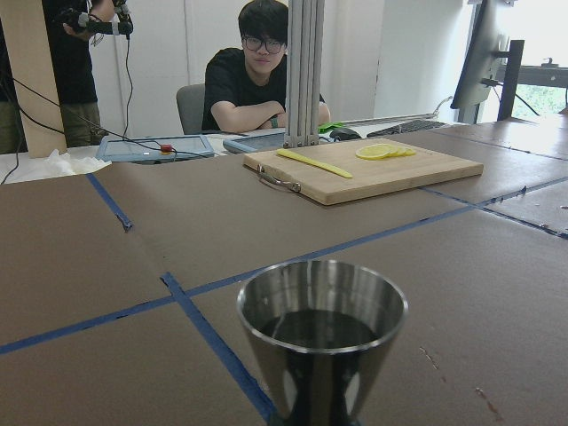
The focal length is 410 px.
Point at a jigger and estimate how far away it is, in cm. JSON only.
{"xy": [322, 321], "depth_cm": 20.9}
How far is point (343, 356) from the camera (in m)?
0.157
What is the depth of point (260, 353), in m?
0.171
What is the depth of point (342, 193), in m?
0.536
